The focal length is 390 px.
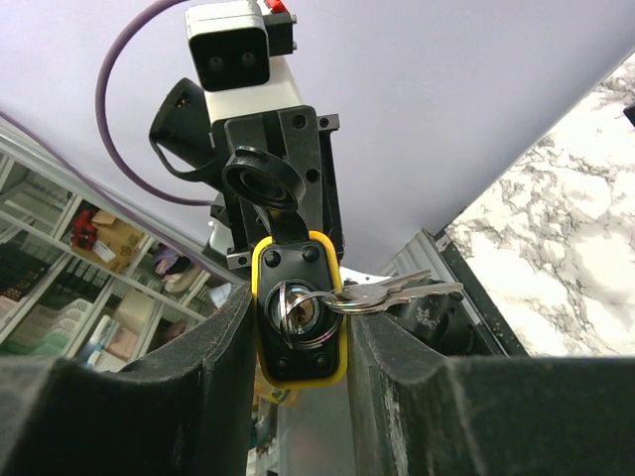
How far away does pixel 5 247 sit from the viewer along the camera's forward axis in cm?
214.7

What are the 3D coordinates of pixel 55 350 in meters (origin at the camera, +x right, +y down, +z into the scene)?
(-1.323, 0.551, 1.921)

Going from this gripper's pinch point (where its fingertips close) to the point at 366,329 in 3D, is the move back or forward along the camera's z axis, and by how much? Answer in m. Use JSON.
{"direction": "back", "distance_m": 0.052}

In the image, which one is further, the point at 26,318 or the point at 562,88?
the point at 26,318

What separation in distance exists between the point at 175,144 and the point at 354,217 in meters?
0.526

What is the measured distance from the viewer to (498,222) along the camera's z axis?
648 millimetres

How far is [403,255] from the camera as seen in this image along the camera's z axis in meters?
0.820

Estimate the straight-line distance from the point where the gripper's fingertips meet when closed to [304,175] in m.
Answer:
0.088

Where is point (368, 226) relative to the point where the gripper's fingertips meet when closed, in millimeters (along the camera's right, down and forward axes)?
(105, -48, 650)

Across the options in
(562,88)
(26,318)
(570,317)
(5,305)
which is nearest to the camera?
(570,317)

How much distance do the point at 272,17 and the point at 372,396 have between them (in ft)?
0.688

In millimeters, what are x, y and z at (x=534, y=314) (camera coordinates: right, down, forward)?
(281, 98, 507)

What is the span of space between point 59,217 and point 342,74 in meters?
2.220

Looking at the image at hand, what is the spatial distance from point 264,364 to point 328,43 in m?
0.604

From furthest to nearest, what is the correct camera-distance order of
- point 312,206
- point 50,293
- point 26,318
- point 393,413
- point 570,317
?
1. point 50,293
2. point 26,318
3. point 570,317
4. point 312,206
5. point 393,413

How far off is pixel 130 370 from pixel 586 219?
0.596 m

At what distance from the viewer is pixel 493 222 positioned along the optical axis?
25.86 inches

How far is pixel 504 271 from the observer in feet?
1.916

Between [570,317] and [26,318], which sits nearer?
[570,317]

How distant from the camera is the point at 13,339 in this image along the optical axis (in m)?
1.917

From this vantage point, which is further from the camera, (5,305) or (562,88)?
(5,305)

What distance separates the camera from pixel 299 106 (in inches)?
8.78

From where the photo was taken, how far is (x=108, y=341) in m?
2.104

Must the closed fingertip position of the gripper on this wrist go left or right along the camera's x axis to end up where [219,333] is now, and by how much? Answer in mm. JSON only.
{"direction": "left", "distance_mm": 19}

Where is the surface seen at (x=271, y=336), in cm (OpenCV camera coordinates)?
(-1.6, 3.2, 12.8)

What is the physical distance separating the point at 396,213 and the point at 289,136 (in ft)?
1.955

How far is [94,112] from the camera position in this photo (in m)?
0.618
